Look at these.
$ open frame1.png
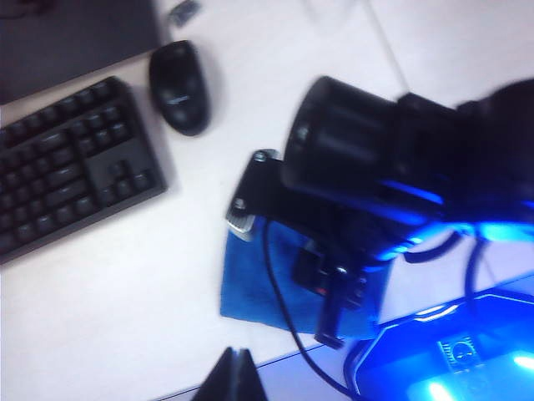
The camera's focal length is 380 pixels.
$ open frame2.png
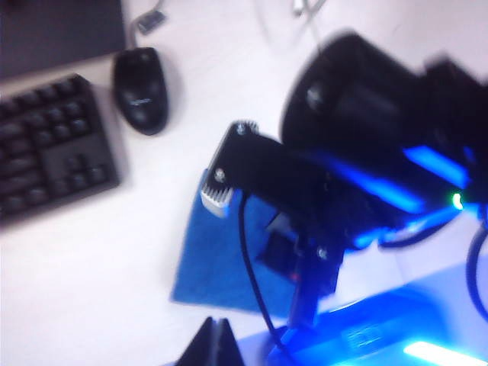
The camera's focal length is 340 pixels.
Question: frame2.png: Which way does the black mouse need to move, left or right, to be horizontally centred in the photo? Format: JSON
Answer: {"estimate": "right"}

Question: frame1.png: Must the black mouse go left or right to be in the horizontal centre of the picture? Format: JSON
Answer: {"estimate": "right"}

